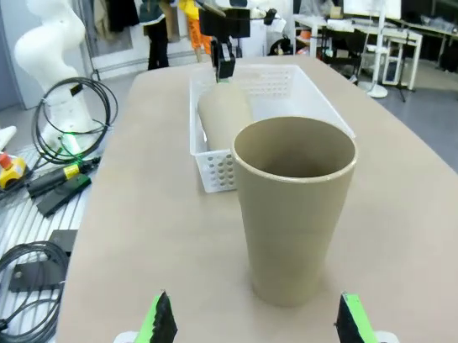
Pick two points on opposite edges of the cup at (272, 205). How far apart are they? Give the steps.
True size ≈ 7.1 cm
Endpoints: (237, 195), (335, 223)
Size in the image = sqrt((335 - 237)^2 + (223 - 195)^2) = 102 px
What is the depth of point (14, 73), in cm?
304.9
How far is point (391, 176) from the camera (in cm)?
43.4
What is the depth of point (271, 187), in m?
0.175
